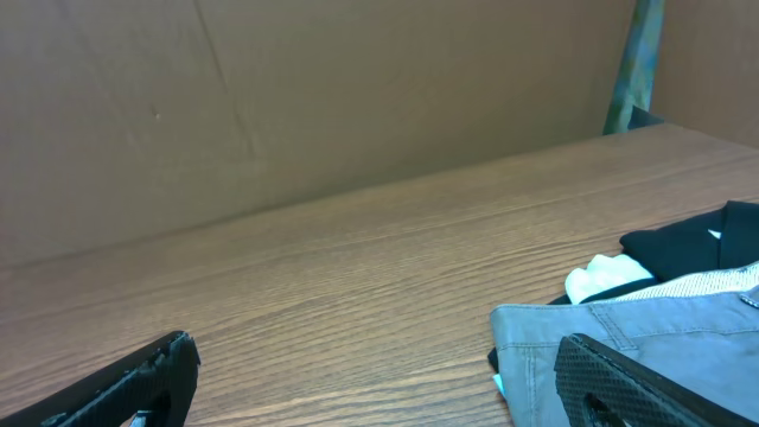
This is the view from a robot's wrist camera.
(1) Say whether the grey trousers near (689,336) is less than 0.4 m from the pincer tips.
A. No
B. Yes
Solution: B.
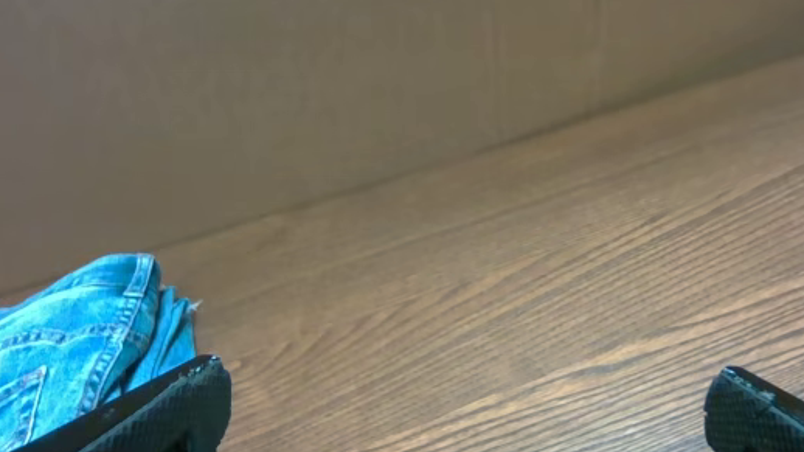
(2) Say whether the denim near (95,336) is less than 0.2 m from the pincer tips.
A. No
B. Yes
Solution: A.
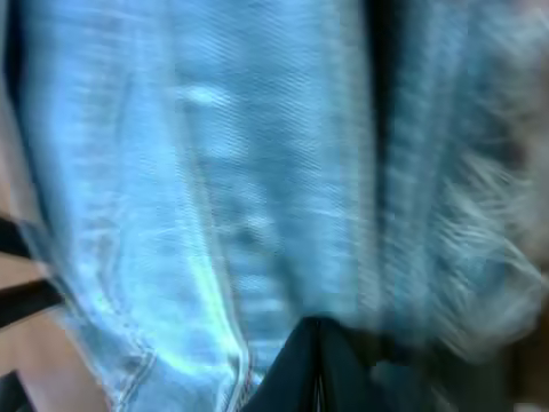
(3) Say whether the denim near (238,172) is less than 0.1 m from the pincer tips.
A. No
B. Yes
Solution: B.
